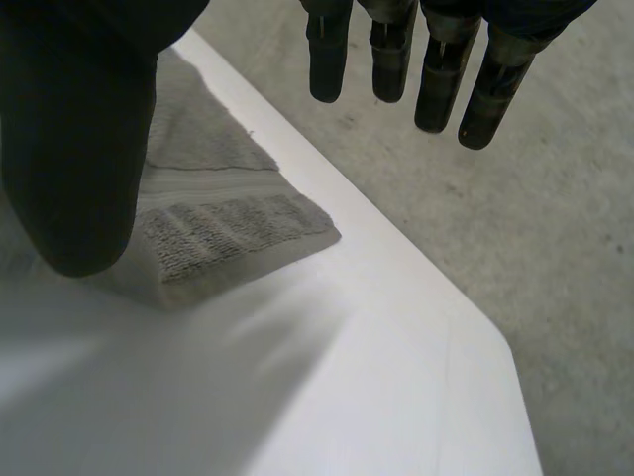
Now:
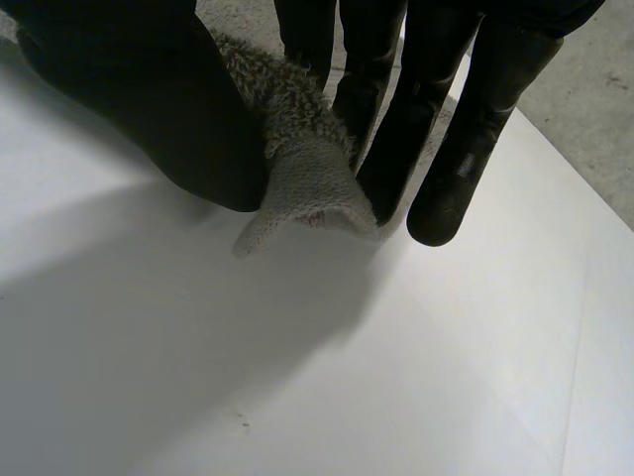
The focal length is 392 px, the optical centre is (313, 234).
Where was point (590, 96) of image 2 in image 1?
[436, 202]
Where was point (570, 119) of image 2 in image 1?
[423, 220]
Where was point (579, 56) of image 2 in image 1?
[422, 168]
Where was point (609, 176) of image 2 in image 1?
[461, 269]
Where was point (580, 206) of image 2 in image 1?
[437, 303]
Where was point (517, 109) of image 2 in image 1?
[380, 212]
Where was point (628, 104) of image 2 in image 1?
[464, 209]
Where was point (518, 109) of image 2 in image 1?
[381, 212]
